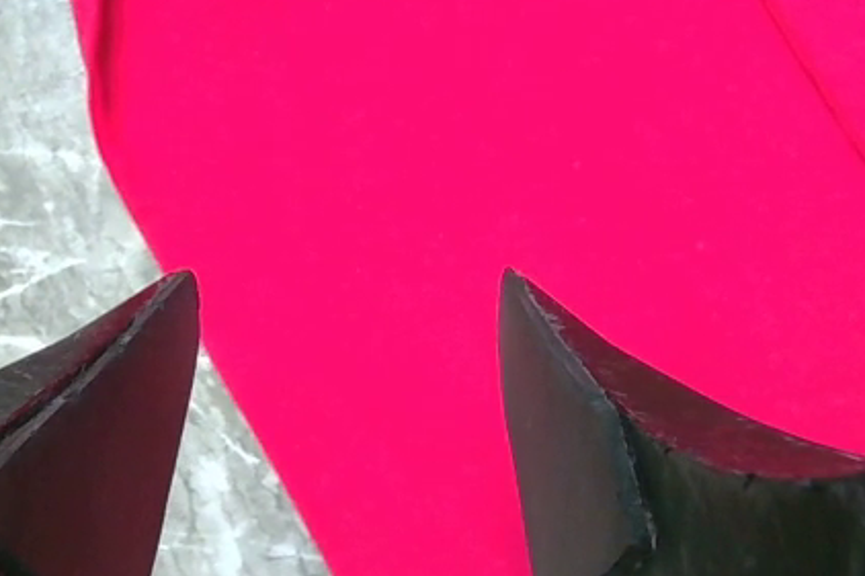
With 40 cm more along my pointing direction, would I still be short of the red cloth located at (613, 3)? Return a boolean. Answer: False
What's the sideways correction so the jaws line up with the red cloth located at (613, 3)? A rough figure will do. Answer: Right 10 cm.
